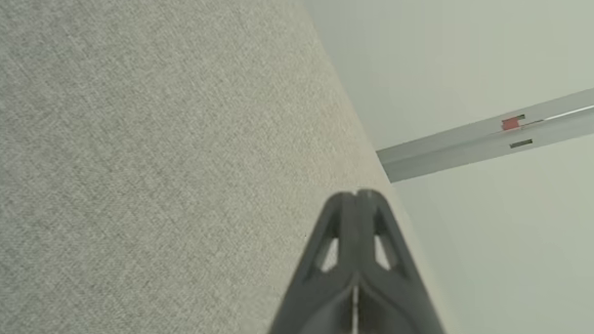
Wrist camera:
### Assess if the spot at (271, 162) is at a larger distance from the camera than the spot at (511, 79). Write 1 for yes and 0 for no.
0

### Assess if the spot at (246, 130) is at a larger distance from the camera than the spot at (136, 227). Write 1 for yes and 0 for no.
1

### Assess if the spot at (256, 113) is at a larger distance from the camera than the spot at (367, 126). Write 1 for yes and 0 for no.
0

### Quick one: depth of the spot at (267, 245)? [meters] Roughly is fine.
0.28 m

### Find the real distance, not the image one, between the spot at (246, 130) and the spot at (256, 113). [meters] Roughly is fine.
0.02 m

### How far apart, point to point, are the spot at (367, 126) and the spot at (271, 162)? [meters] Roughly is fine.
0.53 m

